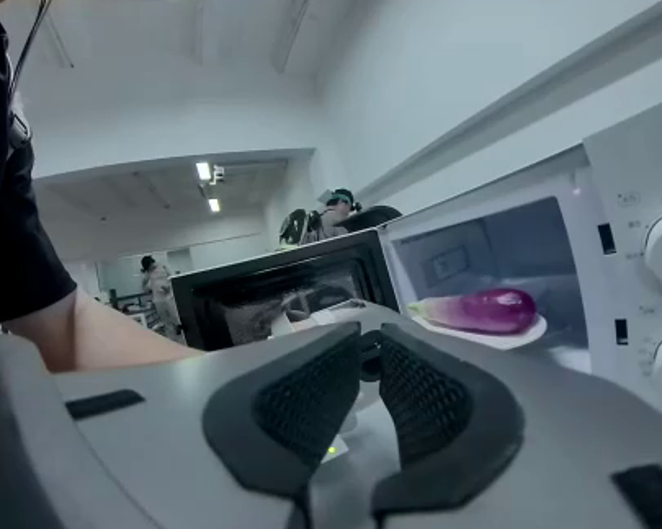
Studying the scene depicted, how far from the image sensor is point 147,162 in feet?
6.635

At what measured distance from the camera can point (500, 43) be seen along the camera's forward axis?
689mm

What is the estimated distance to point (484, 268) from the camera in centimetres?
50.0

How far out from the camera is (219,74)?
2107mm

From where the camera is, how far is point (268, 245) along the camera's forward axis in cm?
549.2

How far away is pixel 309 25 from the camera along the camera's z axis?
5.556 feet

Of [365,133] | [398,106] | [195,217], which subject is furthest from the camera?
[195,217]

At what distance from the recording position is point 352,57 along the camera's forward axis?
1721 millimetres

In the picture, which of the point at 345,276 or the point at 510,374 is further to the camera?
the point at 345,276

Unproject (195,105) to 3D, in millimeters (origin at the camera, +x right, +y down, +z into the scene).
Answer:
(-1449, -1511, 2065)

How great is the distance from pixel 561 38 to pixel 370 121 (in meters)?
1.513

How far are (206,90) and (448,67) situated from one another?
2377 mm

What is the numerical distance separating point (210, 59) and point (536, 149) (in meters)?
3.053

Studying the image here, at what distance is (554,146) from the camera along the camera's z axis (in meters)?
0.782

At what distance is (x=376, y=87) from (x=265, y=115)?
1308 mm

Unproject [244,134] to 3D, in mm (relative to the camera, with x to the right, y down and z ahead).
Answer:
(-923, -1266, 2257)

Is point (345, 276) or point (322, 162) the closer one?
point (345, 276)
